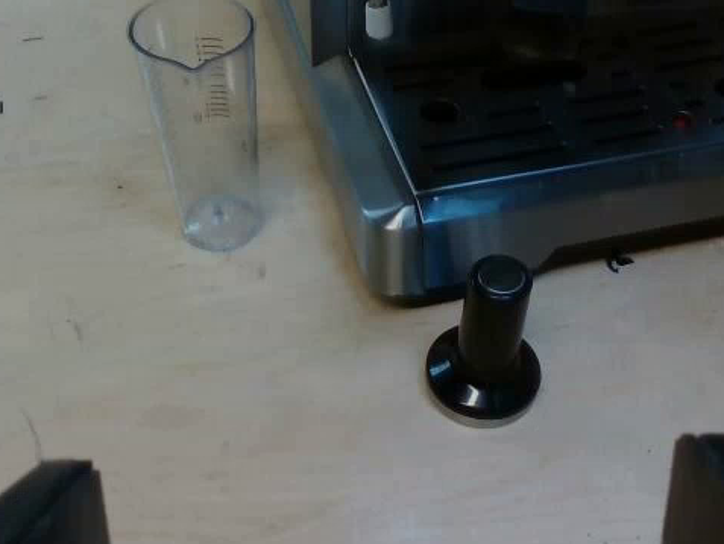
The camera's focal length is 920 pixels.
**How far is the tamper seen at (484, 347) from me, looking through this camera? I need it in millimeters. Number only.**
365

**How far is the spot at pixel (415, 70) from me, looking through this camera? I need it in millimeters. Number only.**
465

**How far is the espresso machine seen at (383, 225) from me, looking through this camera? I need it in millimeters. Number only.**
398

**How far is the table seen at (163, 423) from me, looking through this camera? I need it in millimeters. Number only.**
385

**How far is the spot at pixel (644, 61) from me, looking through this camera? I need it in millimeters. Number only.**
473

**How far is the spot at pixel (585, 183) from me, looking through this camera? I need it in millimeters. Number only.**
413

